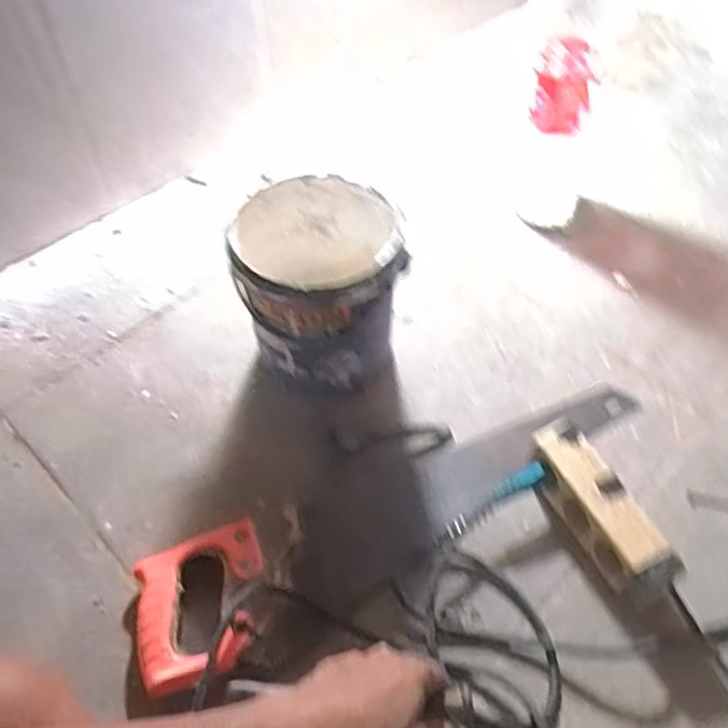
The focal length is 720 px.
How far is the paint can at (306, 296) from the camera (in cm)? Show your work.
Edges: (314, 174), (314, 390)
Actual size ≈ 21.1 cm
Apparent size = 390 − 174 = 216 px
Distance = focal length × actual size / apparent size = 720 × 21.1 / 216 = 70.3 cm
